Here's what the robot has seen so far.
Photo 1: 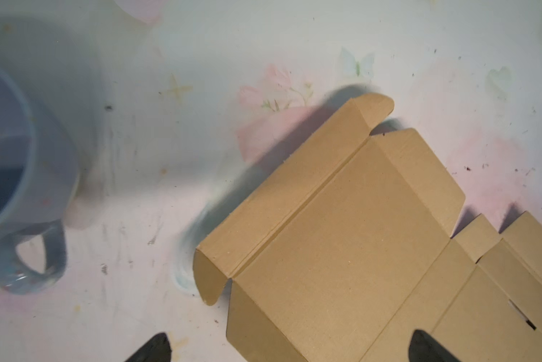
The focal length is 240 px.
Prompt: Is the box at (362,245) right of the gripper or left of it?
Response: right

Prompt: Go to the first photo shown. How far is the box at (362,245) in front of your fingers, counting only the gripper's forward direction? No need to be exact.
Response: 15 cm

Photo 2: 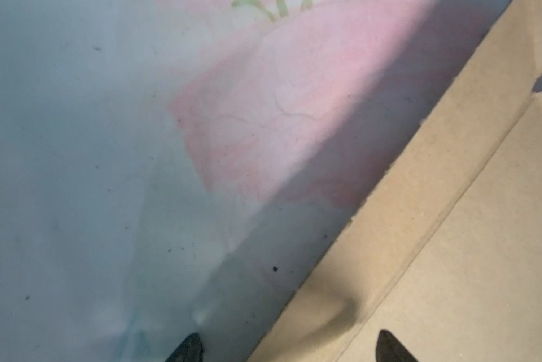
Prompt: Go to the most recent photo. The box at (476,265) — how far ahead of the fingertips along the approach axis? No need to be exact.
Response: 3 cm

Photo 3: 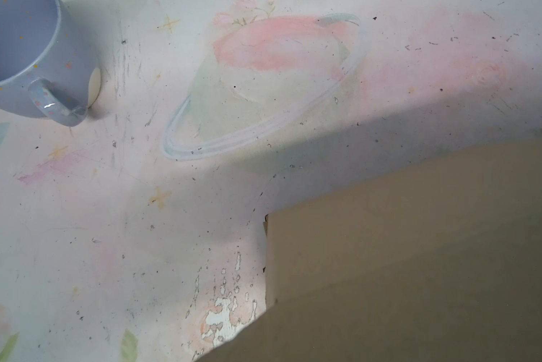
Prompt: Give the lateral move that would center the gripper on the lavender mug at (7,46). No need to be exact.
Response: left: 30 cm

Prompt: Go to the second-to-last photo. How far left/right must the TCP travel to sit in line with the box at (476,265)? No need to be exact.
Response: right: 9 cm

